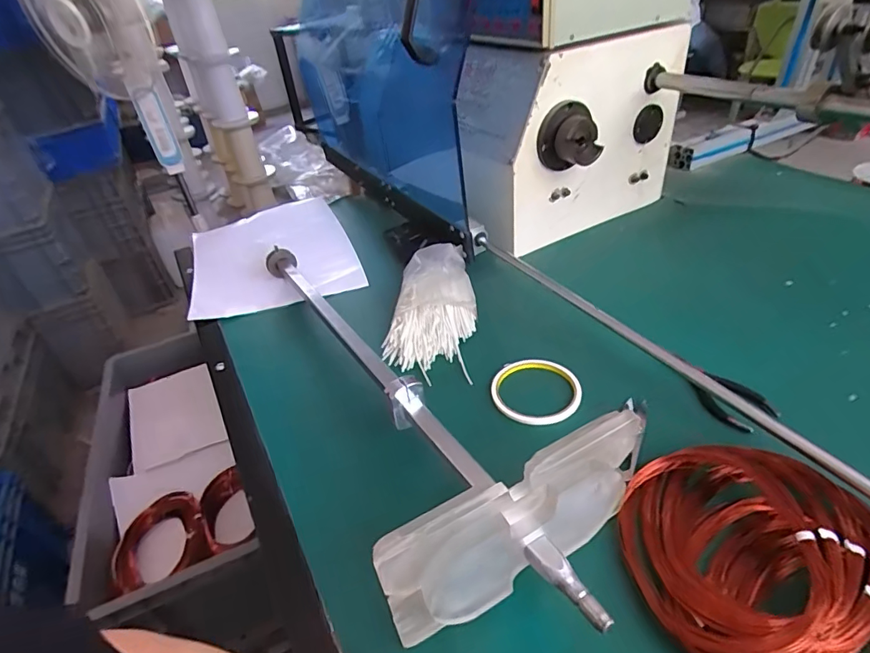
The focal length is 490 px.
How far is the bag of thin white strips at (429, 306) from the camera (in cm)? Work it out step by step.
Edge pixels: (440, 243), (429, 384)
Actual span ≈ 17.9 cm
Span in pixels = √((440 - 429)² + (384 - 243)²) = 141 px
Distance from the camera = focal length × actual span / span in pixels = 490 × 17.9 / 141 = 62.2 cm
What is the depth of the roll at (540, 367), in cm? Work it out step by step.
Edge pixels: (489, 391), (582, 391)
Actual span ≈ 9.5 cm
Span in pixels = 582 - 489 = 93 px
Distance from the camera = focal length × actual span / span in pixels = 490 × 9.5 / 93 = 50.1 cm
